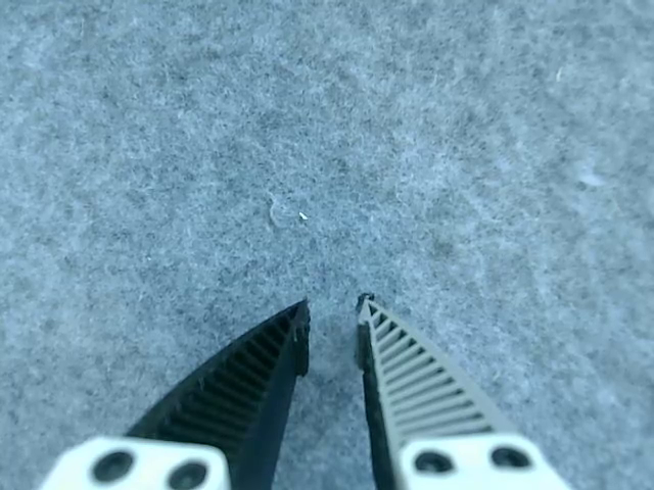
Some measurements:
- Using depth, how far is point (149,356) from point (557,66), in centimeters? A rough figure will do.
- Close to 15 cm.
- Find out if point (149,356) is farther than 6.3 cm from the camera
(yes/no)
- Yes
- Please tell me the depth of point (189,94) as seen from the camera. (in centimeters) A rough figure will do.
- Approximately 15 cm.
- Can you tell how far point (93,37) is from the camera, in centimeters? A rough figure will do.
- Close to 15 cm.
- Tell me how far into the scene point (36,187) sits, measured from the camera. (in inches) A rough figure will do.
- About 6 in from the camera.
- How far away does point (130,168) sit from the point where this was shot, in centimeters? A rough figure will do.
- Around 15 cm.
